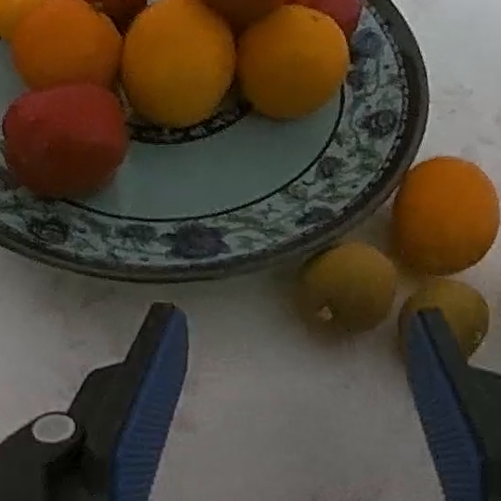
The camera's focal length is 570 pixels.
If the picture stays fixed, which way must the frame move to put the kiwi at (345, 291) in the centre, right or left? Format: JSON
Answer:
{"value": "right"}
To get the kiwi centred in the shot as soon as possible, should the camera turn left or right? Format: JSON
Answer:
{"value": "right"}
